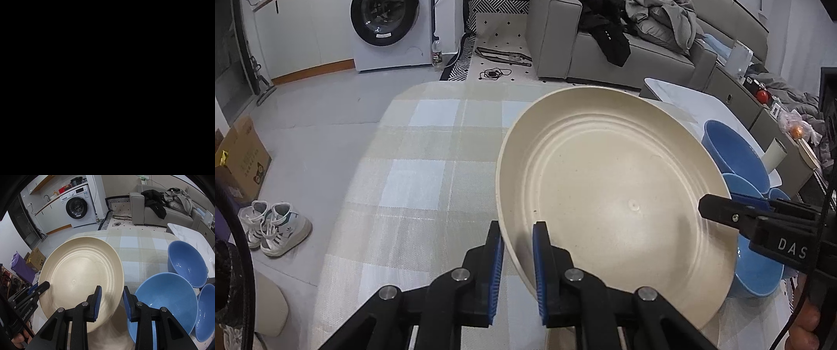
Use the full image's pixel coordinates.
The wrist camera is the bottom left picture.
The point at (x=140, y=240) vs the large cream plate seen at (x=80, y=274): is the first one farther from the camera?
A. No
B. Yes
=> B. Yes
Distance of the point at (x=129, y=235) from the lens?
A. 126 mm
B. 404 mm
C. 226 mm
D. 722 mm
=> B. 404 mm
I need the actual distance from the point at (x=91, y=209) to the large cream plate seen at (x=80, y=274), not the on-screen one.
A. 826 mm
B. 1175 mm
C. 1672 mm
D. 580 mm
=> C. 1672 mm
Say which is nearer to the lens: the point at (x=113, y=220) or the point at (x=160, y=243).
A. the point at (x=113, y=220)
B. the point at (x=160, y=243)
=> B. the point at (x=160, y=243)
